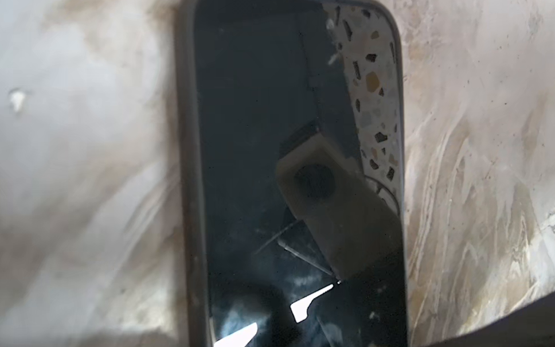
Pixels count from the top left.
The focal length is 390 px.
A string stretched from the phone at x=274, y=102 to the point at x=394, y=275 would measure 7.1 cm.
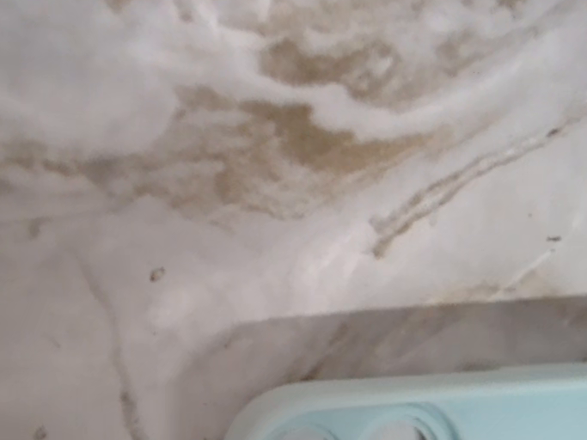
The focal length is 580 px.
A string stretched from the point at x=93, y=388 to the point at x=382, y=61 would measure 6.8 cm.
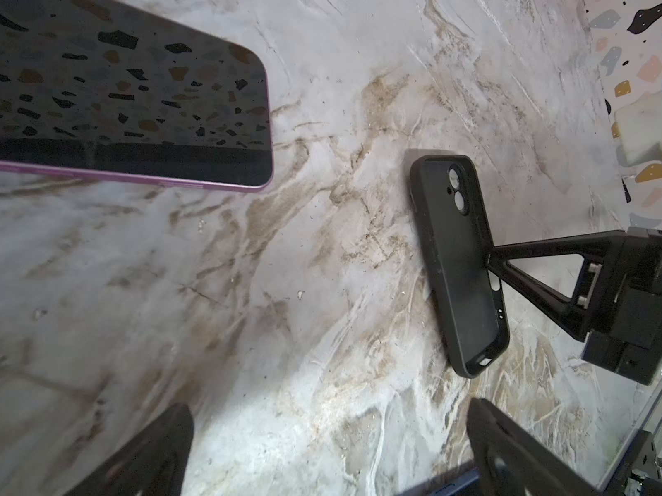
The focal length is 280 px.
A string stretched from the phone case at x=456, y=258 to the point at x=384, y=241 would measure 6.7 cm.
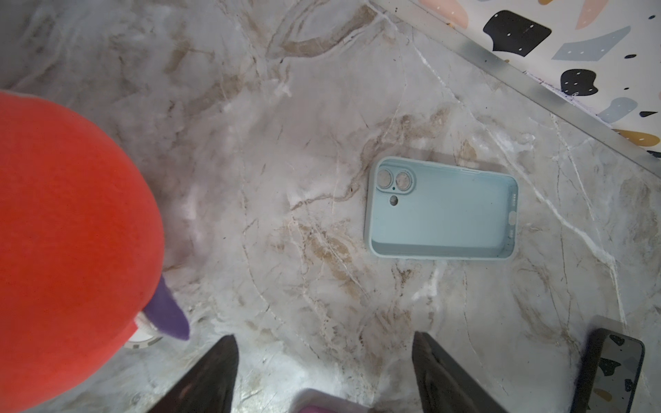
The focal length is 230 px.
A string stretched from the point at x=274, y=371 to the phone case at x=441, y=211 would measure 18.2 cm.
